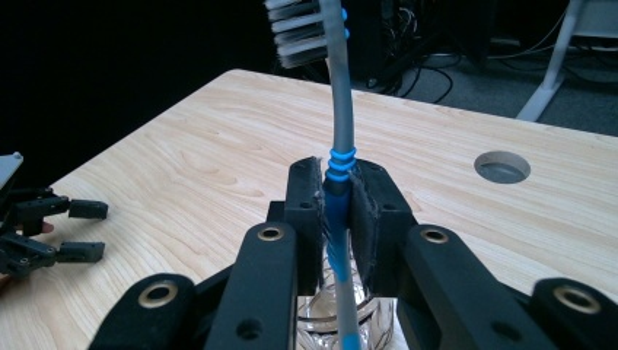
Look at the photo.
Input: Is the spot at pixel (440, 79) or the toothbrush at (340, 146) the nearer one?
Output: the toothbrush at (340, 146)
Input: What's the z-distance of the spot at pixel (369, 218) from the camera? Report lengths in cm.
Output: about 7.9 centimeters
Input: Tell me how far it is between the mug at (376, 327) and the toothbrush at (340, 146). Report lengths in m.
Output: about 0.128 meters
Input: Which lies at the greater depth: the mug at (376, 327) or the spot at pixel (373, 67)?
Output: the spot at pixel (373, 67)
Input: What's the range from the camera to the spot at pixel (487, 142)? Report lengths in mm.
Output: about 349 millimeters
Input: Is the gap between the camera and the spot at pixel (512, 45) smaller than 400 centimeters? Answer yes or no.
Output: yes
